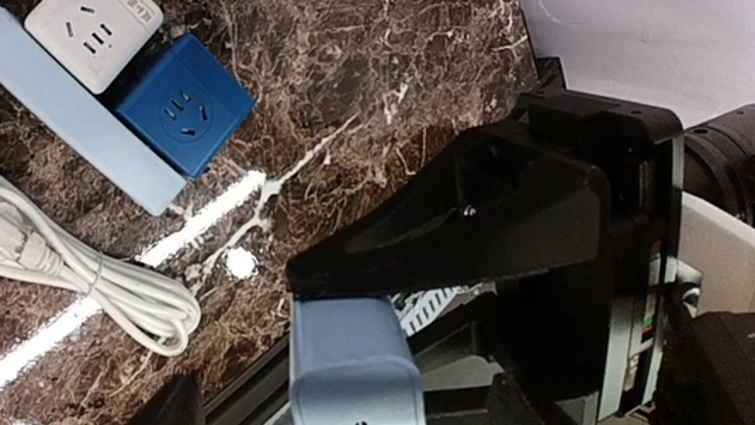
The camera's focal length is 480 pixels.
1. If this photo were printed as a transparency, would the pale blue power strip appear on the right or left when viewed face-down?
Right
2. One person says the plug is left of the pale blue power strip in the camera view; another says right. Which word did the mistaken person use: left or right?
Left
